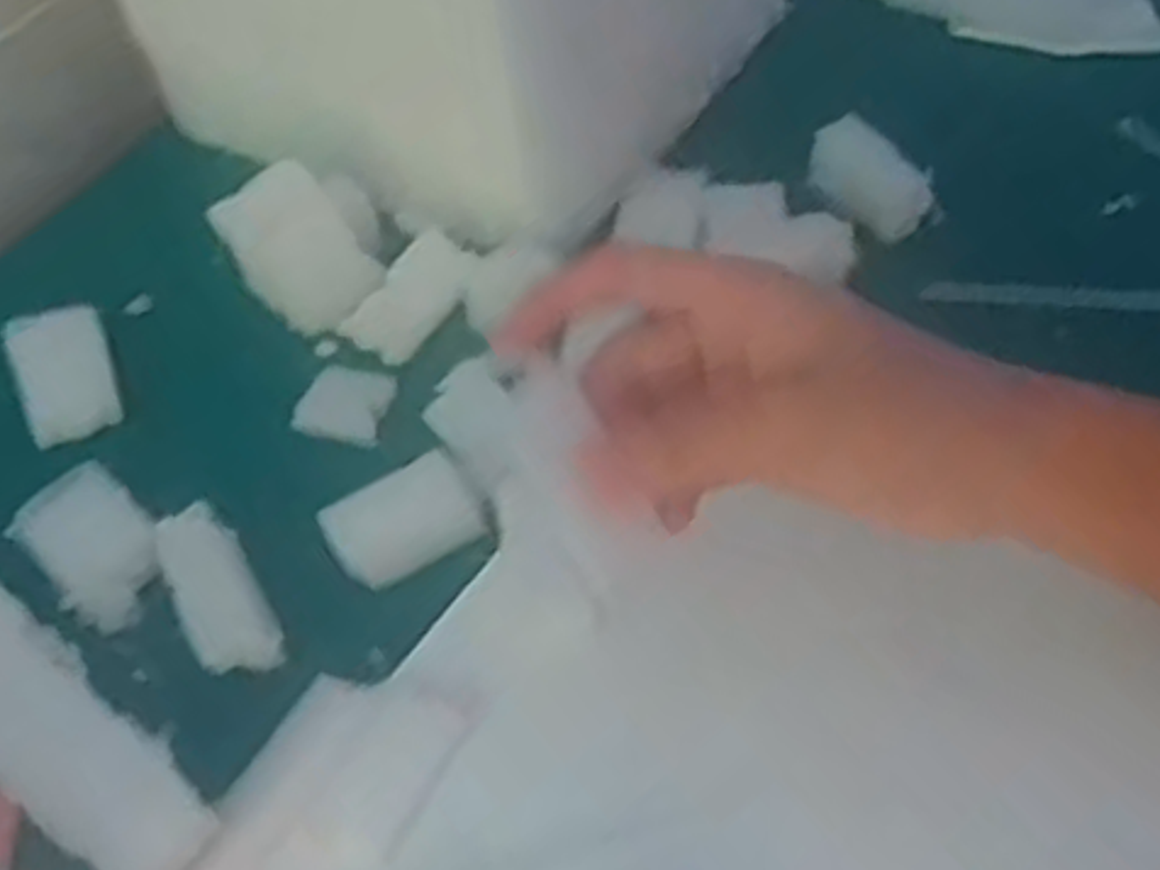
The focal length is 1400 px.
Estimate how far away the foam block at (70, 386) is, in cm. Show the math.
Edges: (45, 310), (84, 439)
Physical size ≈ 5.2 cm
Apparent size = √((84 − 45)² + (439 − 310)²) = 135 px
Depth = focal length × physical size ÷ apparent size = 1400 × 5.2 ÷ 135 = 53.9 cm
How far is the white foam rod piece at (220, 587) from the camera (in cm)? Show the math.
Edges: (182, 509), (263, 671)
Physical size ≈ 6.2 cm
Apparent size = √((263 − 182)² + (671 − 509)²) = 181 px
Depth = focal length × physical size ÷ apparent size = 1400 × 6.2 ÷ 181 = 48.0 cm
